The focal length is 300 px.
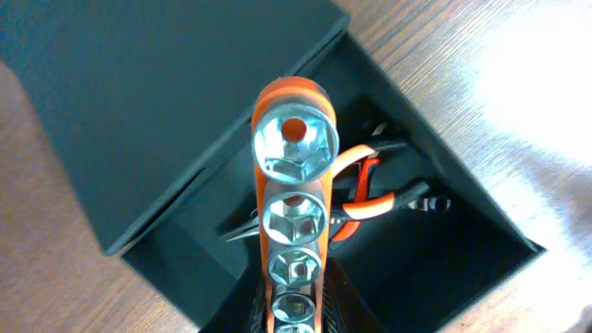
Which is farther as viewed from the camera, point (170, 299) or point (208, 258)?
point (208, 258)

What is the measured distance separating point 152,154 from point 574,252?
360 millimetres

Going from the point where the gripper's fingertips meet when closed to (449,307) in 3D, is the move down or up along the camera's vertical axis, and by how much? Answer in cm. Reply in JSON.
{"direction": "down", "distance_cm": 6.1}

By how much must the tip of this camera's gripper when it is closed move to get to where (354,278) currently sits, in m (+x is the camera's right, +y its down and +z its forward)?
(0.053, 0.068, 0.177)

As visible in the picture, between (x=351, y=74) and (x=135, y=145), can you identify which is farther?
(x=351, y=74)

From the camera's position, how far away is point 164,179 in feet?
0.588

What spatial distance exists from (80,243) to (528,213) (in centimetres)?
40.7

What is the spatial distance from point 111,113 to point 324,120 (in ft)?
0.627

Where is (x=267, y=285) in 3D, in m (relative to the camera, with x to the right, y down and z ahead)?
(-0.008, 0.032, 0.082)

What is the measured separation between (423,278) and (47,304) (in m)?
0.347

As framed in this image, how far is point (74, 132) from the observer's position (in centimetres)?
20.8

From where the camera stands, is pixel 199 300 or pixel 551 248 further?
pixel 551 248

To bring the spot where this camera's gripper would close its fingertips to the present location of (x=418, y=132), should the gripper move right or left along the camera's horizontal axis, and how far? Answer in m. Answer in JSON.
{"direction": "right", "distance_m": 0.080}

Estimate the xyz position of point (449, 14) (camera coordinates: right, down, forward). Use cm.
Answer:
(11.9, -12.0, 23.4)

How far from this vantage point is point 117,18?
0.693ft

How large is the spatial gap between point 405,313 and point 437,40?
8.44 inches

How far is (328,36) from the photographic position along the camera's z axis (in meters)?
0.162

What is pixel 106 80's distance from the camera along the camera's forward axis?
0.205m

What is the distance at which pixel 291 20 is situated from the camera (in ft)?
0.550

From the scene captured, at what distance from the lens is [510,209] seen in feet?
0.861

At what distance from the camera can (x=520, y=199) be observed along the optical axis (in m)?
0.261

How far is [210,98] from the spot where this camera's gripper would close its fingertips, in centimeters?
12.1

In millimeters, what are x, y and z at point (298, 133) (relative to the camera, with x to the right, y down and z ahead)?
(0, -7, 62)

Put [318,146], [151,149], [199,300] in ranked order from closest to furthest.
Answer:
[318,146], [151,149], [199,300]

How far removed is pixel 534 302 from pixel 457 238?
0.118 meters

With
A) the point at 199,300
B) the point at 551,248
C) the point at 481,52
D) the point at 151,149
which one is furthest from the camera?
the point at 551,248

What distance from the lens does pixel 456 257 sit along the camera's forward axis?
0.753 feet
